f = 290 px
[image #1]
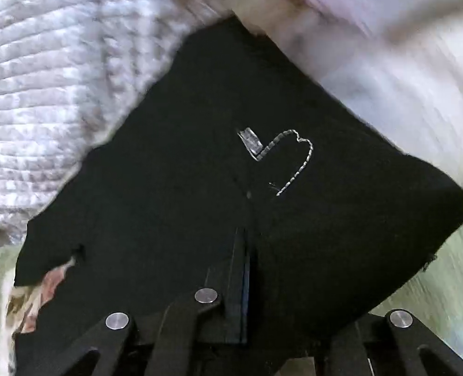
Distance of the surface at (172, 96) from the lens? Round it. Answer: That's 0.28 m.
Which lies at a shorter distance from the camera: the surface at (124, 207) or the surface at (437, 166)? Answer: I'd say the surface at (437, 166).
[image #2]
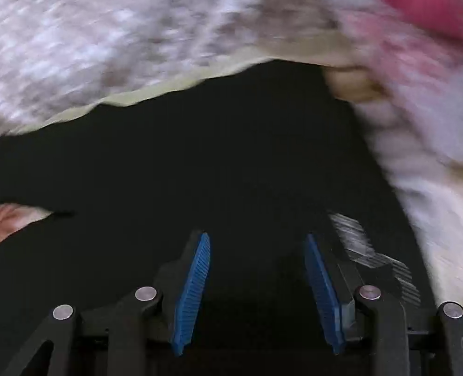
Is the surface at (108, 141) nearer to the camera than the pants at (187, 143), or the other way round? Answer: The pants at (187, 143) are closest.
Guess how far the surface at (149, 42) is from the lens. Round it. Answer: Around 0.41 m.
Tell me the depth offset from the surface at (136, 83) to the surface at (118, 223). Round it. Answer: That's about -0.23 m.
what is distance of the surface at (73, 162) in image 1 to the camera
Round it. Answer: About 0.52 m.
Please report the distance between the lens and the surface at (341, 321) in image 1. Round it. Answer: That's 0.07 m.
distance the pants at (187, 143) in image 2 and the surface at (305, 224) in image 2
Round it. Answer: That's roughly 0.14 m.
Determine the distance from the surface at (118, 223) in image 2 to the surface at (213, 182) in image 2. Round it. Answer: I get 0.09 m.
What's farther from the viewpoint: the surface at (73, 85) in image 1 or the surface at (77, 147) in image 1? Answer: That would be the surface at (77, 147) in image 1.
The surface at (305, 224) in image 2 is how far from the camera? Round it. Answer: Roughly 0.17 m from the viewpoint.
